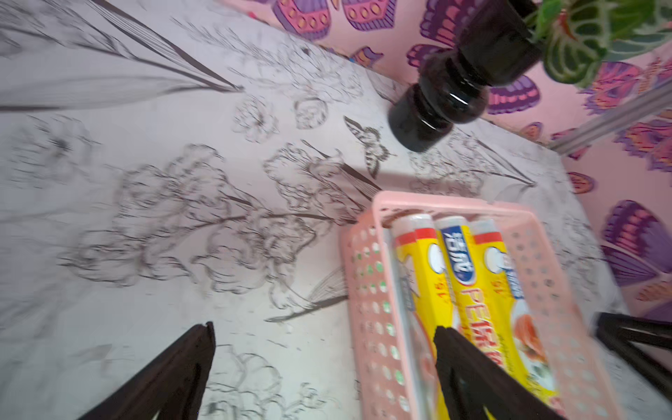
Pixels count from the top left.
12 cm — is pixel 496,241 closer than that to the camera? Return JSON.
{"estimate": false}

Need depth of pixel 391,199 from the camera. (in cm) Return JSON.
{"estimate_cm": 21.3}

How far would I have to move to get from pixel 391,199 to pixel 285,251 in a straight line? (in cm) Return JSON.
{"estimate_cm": 11.4}

